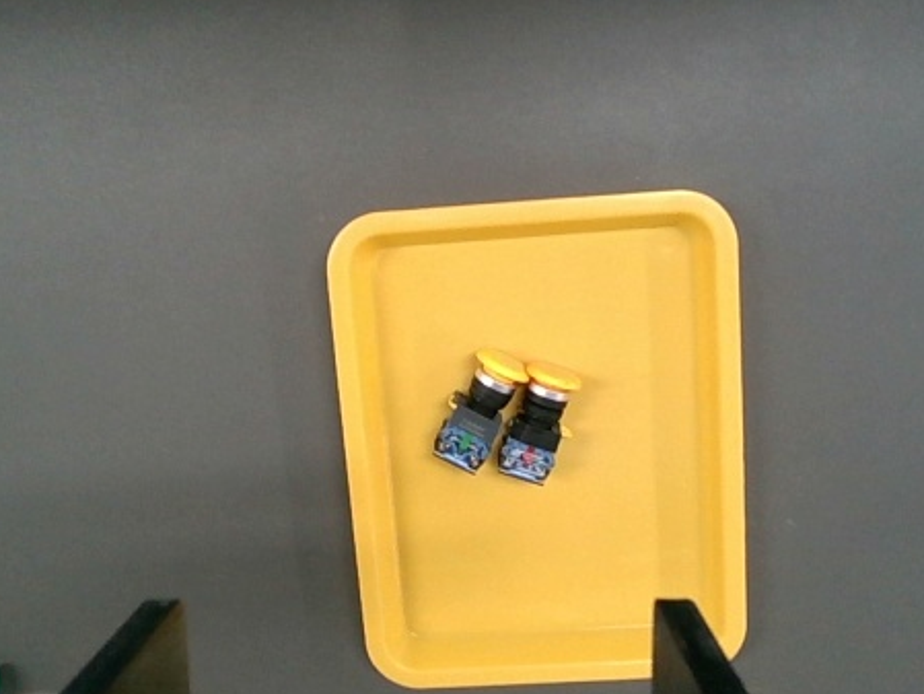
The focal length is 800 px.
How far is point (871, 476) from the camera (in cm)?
55.2
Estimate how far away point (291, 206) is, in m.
0.544
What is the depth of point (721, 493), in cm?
53.6
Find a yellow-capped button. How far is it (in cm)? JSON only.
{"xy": [503, 365], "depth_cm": 52.1}
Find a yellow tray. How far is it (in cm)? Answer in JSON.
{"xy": [499, 579], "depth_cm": 57.5}
